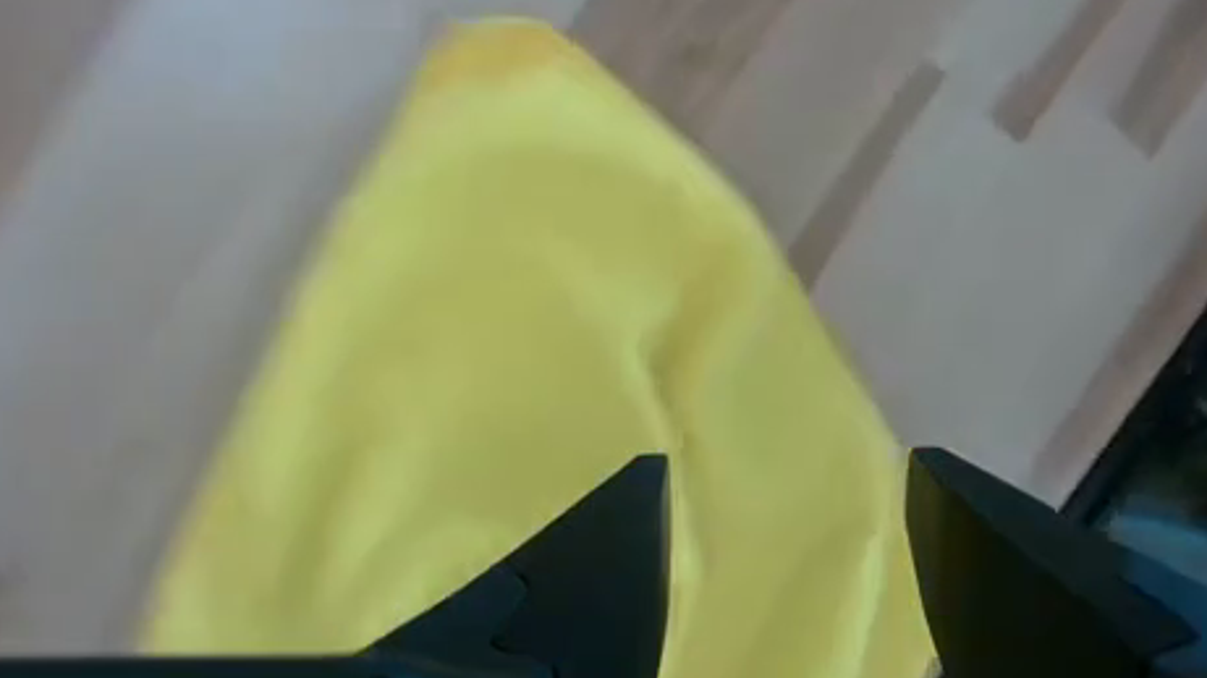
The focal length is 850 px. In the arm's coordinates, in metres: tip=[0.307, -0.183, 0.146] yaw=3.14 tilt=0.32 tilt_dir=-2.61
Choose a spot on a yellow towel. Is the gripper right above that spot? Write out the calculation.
Yellow towel: at (551, 323)
Spot straight below the gripper: (608, 322)
Error right in the image: about -0.016 m
Error up in the image: about 0.000 m
Image right, in the arm's axes = (cos(yaw), sin(yaw)) = (cos(3.14), sin(3.14)) = (-1.000, 0.002)
Image up, in the arm's axes = (-sin(yaw), cos(yaw)) = (-0.002, -1.000)
Move = error right * image right + error up * image up = -0.016 * (-1.000, 0.002) + 0.000 * (-0.002, -1.000) = (0.016, 0.000) m
Goal = tip + move = (0.307, -0.183) + (0.016, 0.000) = (0.323, -0.183) m
Length of the move = sqrt(0.016^2 + 0.000^2) = 0.016 m
Lined up (within 0.02 m)? 0.016 < 0.02, so yes
